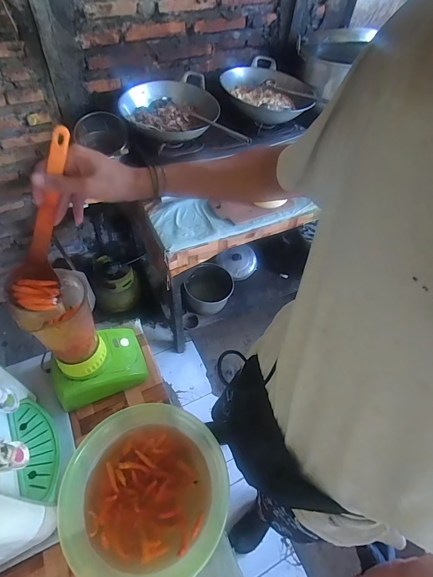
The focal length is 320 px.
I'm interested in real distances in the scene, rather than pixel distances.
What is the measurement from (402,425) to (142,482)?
53.8 centimetres

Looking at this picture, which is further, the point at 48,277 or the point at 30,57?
the point at 30,57

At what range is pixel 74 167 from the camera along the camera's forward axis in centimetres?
43.1

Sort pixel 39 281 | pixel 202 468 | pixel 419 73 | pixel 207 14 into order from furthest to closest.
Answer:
1. pixel 207 14
2. pixel 202 468
3. pixel 39 281
4. pixel 419 73

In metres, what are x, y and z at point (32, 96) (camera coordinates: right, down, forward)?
(-0.650, -0.678, 1.131)

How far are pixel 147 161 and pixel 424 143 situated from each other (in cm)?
111.0

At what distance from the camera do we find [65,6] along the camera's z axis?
0.995 metres

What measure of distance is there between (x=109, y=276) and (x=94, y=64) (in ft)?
2.887

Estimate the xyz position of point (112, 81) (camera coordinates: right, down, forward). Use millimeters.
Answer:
(-390, -776, 1202)

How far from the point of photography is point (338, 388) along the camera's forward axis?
0.369 metres

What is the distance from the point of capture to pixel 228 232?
44.72 inches

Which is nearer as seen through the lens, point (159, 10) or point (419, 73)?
point (419, 73)

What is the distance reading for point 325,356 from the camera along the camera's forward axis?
1.238ft

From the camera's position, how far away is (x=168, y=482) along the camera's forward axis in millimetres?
648

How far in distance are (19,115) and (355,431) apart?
55.32 inches

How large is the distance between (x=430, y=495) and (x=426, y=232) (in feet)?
0.804

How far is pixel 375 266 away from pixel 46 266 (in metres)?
0.494

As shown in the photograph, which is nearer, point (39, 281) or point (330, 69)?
point (39, 281)

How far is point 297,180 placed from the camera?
0.445 meters

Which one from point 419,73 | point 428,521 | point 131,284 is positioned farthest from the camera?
point 131,284

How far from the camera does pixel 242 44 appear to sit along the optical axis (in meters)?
1.294

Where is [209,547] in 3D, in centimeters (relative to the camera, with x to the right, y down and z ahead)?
(-1.2, 43.4, 53.8)

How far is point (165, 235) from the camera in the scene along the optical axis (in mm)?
1104
